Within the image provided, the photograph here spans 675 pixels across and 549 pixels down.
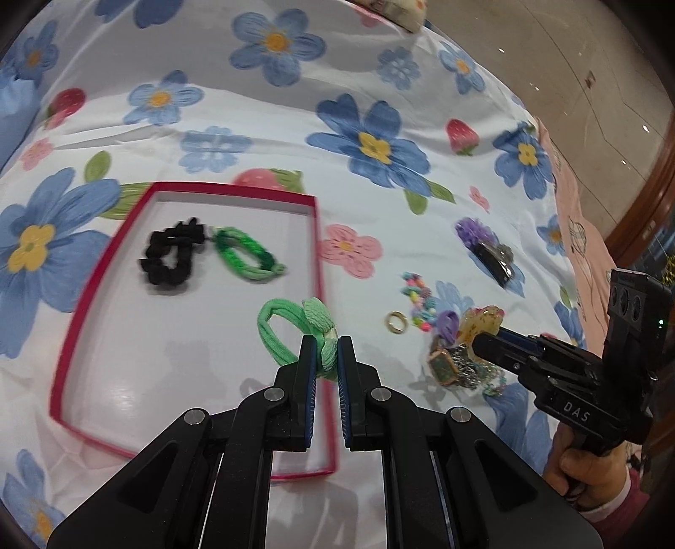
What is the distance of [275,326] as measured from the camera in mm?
217

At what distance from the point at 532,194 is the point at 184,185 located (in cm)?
84.4

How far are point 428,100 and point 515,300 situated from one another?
485mm

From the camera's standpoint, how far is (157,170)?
28.9 centimetres

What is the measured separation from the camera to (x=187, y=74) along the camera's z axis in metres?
0.308

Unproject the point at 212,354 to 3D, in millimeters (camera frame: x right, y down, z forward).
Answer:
(-89, 61, 186)

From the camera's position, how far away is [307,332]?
0.424ft

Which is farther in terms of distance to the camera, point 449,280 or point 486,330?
point 449,280

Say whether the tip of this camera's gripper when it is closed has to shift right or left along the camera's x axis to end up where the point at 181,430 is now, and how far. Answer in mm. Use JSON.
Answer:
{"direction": "left", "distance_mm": 42}

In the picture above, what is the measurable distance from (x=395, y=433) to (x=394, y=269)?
25.6 cm

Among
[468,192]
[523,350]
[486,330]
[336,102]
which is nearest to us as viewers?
[523,350]

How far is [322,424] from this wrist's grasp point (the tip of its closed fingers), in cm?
8.2

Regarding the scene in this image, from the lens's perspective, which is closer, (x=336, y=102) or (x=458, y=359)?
(x=458, y=359)

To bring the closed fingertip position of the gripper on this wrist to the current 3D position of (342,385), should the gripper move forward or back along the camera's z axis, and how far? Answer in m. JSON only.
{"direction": "back", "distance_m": 0.044}

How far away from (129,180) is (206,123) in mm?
164

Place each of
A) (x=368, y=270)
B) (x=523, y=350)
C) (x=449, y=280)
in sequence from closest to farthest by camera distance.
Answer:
1. (x=523, y=350)
2. (x=368, y=270)
3. (x=449, y=280)

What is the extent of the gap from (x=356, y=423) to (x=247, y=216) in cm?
27.2

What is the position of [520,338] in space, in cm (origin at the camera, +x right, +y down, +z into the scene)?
(15.8, 4.9, 16.3)

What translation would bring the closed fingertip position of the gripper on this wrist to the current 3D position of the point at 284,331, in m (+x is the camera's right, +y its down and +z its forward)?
(-0.035, 0.010, 0.086)

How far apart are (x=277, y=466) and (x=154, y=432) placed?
0.092m

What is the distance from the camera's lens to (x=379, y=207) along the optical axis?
0.365m

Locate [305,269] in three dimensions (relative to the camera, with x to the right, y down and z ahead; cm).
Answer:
(-2.0, -0.9, 26.5)

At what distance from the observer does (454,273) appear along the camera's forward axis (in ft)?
1.102

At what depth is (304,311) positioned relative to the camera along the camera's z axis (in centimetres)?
12.8

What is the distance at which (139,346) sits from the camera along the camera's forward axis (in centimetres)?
16.6

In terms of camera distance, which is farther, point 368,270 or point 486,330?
point 368,270

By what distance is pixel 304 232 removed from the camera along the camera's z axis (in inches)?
11.82
